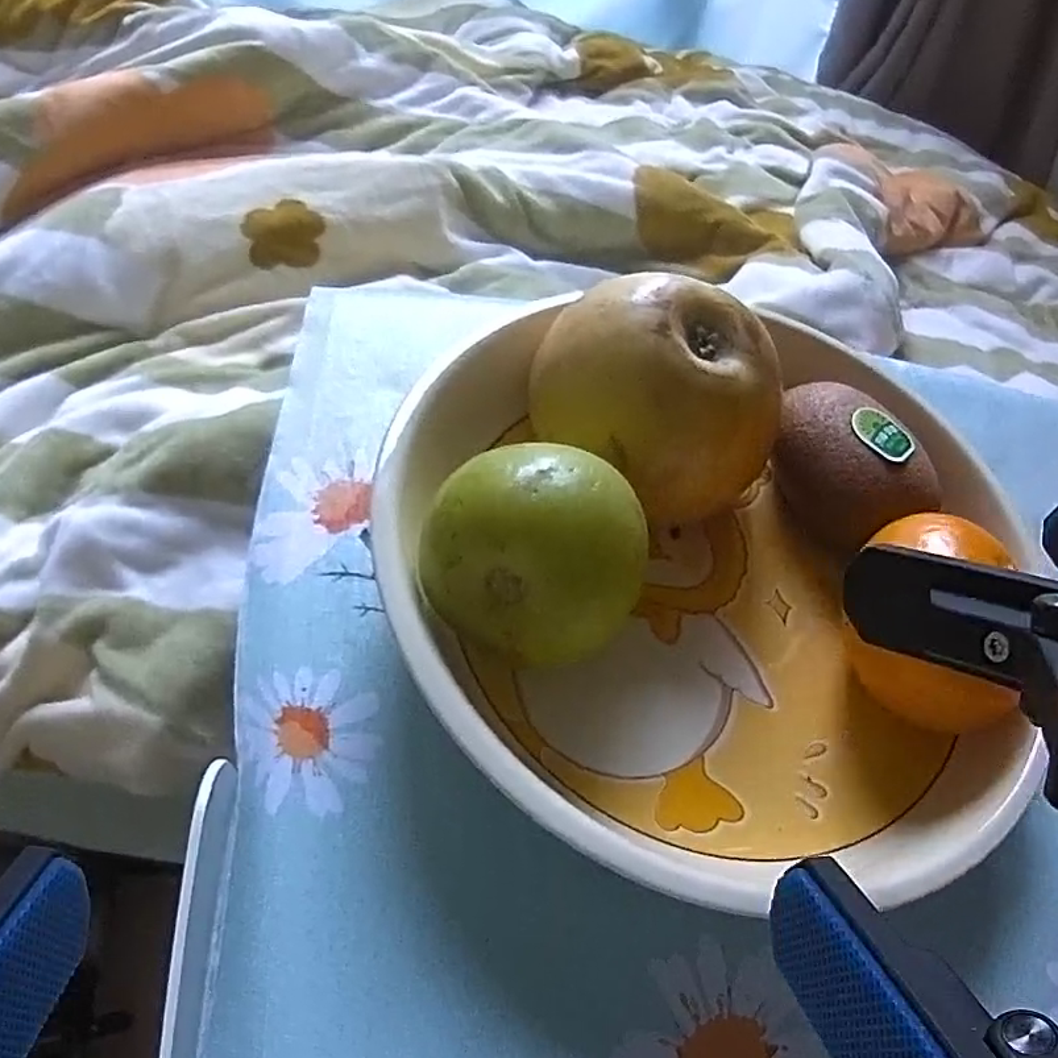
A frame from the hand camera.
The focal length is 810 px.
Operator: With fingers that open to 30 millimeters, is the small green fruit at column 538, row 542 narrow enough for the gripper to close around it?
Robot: no
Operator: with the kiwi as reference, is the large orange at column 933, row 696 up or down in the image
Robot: down
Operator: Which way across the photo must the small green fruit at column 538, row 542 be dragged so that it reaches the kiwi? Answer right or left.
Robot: right
